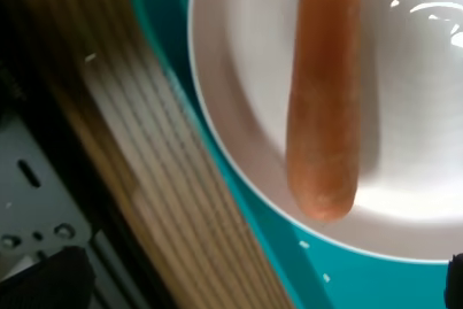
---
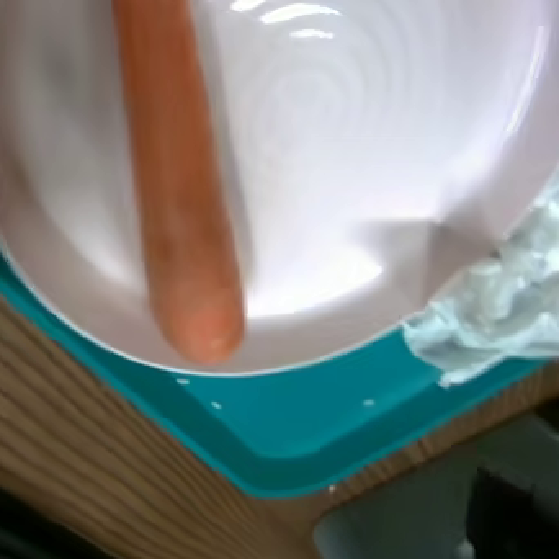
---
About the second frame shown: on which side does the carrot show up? left
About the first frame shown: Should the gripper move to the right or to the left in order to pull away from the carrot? left
